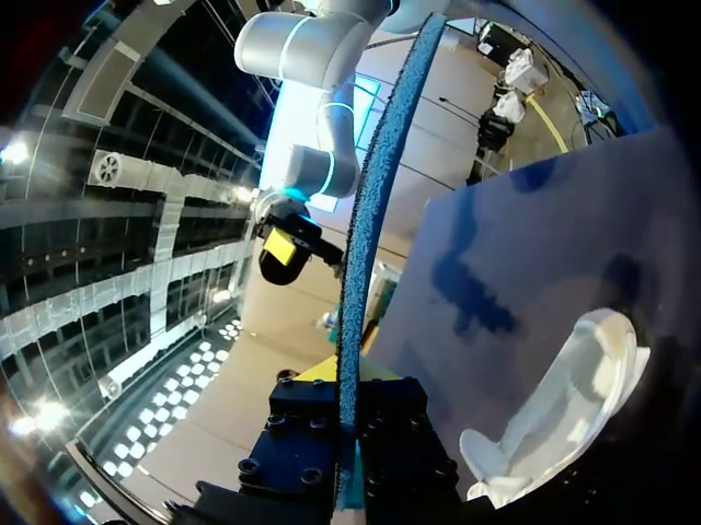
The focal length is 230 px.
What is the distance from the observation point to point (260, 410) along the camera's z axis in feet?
6.12

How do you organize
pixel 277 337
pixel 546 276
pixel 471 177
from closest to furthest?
pixel 546 276 < pixel 471 177 < pixel 277 337

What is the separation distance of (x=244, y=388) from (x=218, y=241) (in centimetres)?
444.2

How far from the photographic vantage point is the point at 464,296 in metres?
0.46

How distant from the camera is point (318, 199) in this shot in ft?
5.59

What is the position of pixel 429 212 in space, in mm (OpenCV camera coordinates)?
(327, -222, 872)

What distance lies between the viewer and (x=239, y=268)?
20.734ft

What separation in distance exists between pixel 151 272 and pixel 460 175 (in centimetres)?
527.3

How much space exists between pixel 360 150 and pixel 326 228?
804 millimetres

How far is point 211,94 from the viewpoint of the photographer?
2900 mm

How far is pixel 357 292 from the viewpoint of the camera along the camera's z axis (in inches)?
2.48

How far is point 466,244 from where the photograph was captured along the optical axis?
0.53 m

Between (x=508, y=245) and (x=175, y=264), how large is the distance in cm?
539.6

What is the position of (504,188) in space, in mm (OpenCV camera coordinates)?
(351, -179, 413)

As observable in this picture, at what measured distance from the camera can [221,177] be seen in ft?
14.66

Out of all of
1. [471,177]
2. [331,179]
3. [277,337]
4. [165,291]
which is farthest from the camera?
[165,291]

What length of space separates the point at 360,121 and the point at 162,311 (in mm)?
5275

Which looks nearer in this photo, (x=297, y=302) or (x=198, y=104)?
(x=297, y=302)

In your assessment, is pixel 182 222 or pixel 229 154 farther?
pixel 229 154

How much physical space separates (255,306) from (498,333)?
2.65 m

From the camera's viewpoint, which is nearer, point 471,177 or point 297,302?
point 471,177

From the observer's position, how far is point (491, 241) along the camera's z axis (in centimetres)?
42.4

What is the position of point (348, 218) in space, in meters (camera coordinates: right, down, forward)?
(0.004, -0.465, 2.124)
